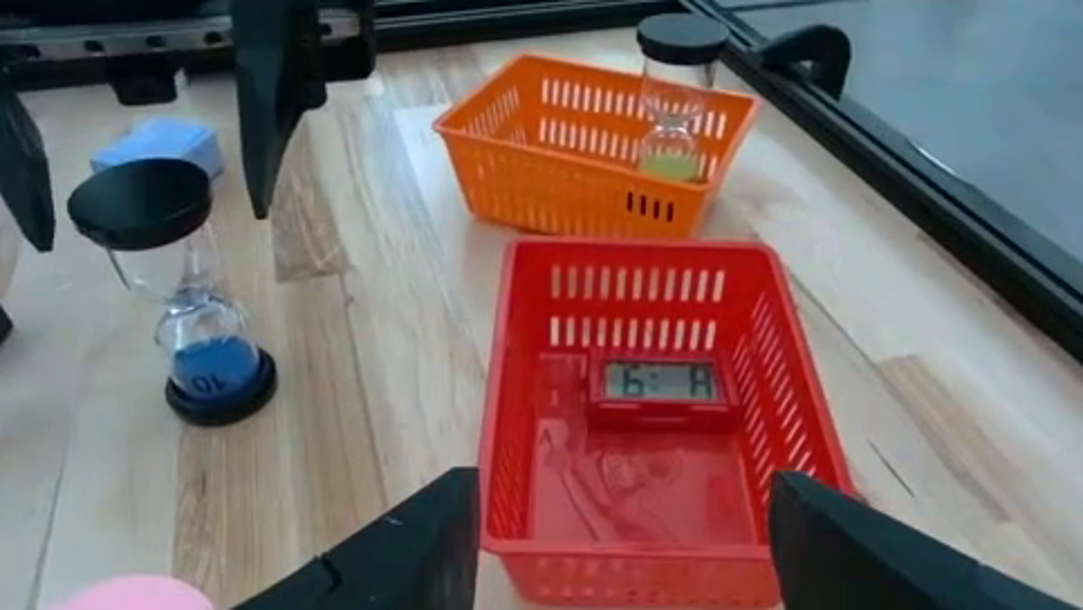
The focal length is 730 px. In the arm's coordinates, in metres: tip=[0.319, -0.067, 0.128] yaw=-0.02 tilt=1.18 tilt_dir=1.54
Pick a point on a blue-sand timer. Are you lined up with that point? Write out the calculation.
Blue-sand timer: pixel (140, 205)
Where the gripper would land if lowered straight down: below the image
Offset right in the image ≈ -0.151 m
Offset up in the image ≈ 0.151 m
Image right, in the arm's axes = (cos(yaw), sin(yaw)) = (cos(-0.02), sin(-0.02)) = (1.000, -0.020)
Image up, in the arm's axes = (-sin(yaw), cos(yaw)) = (0.020, 1.000)
Move = offset right × image right + offset up × image up = -0.151 × (1.000, -0.020) + 0.151 × (0.020, 1.000) = (-0.148, 0.154) m
Target = tip + move = (0.319, -0.067) + (-0.148, 0.154) = (0.171, 0.087) m
Length of the move = √((-0.148)² + 0.154²) = 0.214 m
Lined up (within 0.02 m)? 0.214 ≥ 0.02, so no
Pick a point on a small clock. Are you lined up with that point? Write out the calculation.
Small clock: pixel (669, 391)
Where the gripper would land if lowered straight down: below the image
Offset right in the image ≈ 0.038 m
Offset up in the image ≈ 0.153 m
Image right, in the arm's axes = (cos(yaw), sin(yaw)) = (cos(-0.02), sin(-0.02)) = (1.000, -0.020)
Image up, in the arm's axes = (-sin(yaw), cos(yaw)) = (0.020, 1.000)
Move = offset right × image right + offset up × image up = 0.038 × (1.000, -0.020) + 0.153 × (0.020, 1.000) = (0.041, 0.152) m
Target = tip + move = (0.319, -0.067) + (0.041, 0.152) = (0.360, 0.085) m
Length of the move = √(0.041² + 0.152²) = 0.157 m
Lined up (within 0.02 m)? 0.157 ≥ 0.02, so no
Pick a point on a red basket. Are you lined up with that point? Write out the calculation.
Red basket: pixel (624, 510)
Where the gripper would land if lowered straight down: below the image
Offset right in the image ≈ 0.017 m
Offset up in the image ≈ 0.102 m
Image right, in the arm's axes = (cos(yaw), sin(yaw)) = (cos(-0.02), sin(-0.02)) = (1.000, -0.020)
Image up, in the arm's axes = (-sin(yaw), cos(yaw)) = (0.020, 1.000)
Move = offset right × image right + offset up × image up = 0.017 × (1.000, -0.020) + 0.102 × (0.020, 1.000) = (0.019, 0.102) m
Target = tip + move = (0.319, -0.067) + (0.019, 0.102) = (0.338, 0.035) m
Length of the move = √(0.019² + 0.102²) = 0.104 m
Lined up (within 0.02 m)? 0.104 ≥ 0.02, so no
